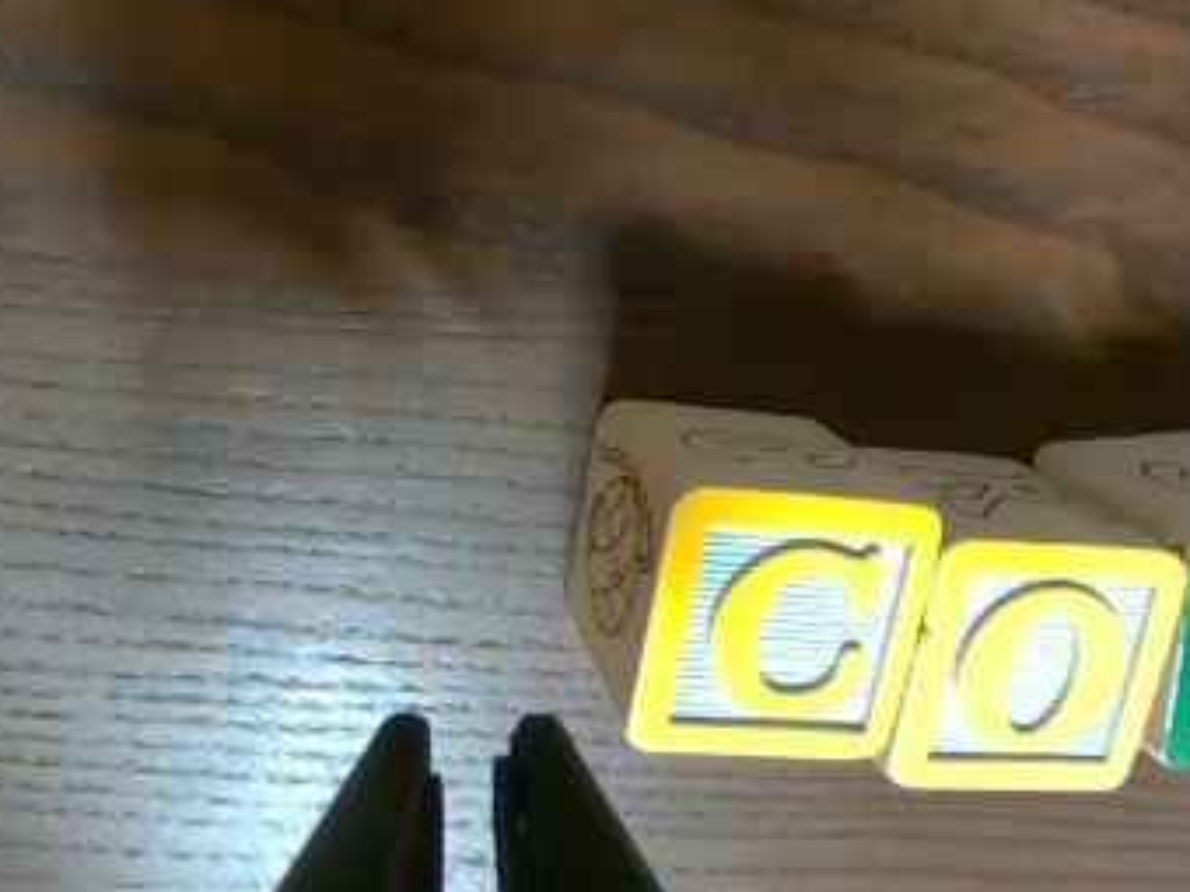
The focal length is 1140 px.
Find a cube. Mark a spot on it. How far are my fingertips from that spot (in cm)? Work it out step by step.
Where the fingertips would meet: at (448, 780), depth ≈ 9.5 cm
Cube: at (750, 564), depth ≈ 11.5 cm
Forward = object depth − fingertip depth = 11.5 − 9.5 = 2.0 cm
Right of the fingertips ≈ 3.0 cm
Down from the fingertips ≈ -1.5 cm
Distance = √(forward² + right² + down²) = √(2.0² + 3.0² + (-1.5)²) = 3.9 cm
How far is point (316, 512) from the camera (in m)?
0.139
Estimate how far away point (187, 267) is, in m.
0.130
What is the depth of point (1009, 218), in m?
0.141
